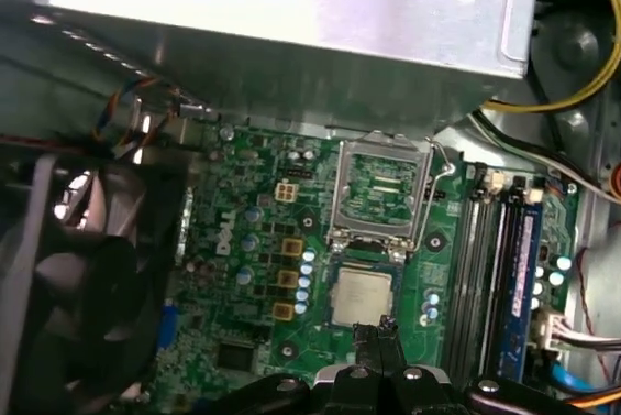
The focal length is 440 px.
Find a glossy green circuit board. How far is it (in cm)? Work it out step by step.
Pixel: (243, 323)
Opposite edges: (177, 265), (444, 305)
Span in the image = √((444 - 177)² + (305 - 265)²) = 270 px
Actual span ≈ 15.8 cm
Depth = focal length × actual span / span in the image = 440 × 15.8 / 270 = 25.7 cm
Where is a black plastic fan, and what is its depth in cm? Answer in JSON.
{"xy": [93, 265], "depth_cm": 14.6}
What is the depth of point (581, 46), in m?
0.272
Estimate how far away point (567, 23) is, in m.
0.272
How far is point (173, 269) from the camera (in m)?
0.253
